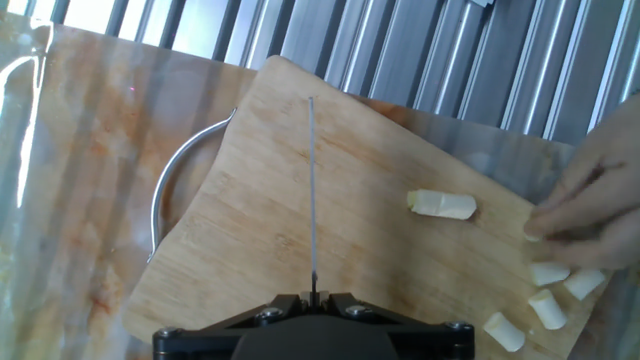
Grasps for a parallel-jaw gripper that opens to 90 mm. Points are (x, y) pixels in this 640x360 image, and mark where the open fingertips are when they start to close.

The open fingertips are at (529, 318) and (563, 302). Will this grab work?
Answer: Yes

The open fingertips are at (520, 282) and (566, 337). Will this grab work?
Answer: Yes

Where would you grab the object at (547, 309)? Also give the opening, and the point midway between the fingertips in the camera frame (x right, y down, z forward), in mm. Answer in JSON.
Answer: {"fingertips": [[529, 319], [561, 299]], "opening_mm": 32, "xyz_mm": [182, 109, 370]}

